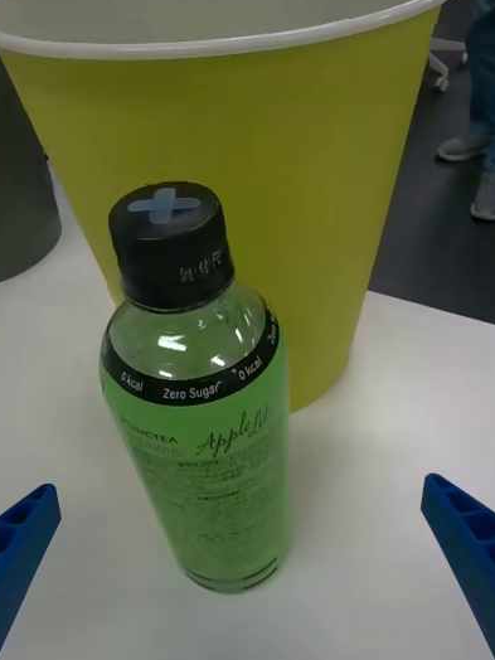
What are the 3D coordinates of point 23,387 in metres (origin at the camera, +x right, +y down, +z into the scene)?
(-0.165, 0.042, 0.362)

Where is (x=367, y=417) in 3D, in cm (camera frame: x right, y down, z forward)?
(7.8, 5.7, 32.2)

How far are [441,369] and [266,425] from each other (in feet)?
0.752

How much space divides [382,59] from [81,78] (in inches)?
4.05

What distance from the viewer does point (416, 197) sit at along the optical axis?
187.5cm

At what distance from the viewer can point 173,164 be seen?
0.610 ft

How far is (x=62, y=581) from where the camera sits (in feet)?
0.847

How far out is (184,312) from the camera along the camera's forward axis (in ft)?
0.439

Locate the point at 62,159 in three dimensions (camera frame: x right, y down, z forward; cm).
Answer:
(-8.0, -7.4, 21.6)

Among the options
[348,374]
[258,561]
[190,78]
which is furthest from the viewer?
[348,374]

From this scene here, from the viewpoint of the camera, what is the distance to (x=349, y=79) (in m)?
0.172

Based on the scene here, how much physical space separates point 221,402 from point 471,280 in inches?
60.83

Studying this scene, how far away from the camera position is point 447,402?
325 mm

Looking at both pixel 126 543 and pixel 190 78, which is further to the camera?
pixel 126 543

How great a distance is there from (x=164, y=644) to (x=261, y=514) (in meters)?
0.099

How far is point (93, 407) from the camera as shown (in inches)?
13.52

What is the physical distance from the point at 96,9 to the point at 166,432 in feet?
0.846

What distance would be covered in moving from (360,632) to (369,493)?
75 mm

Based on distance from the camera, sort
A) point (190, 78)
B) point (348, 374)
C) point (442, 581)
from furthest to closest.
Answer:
point (348, 374) → point (442, 581) → point (190, 78)

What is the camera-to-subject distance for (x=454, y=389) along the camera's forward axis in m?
0.333

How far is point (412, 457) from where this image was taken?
11.73 inches

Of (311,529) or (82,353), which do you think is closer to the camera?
(311,529)

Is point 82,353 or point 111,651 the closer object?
point 111,651
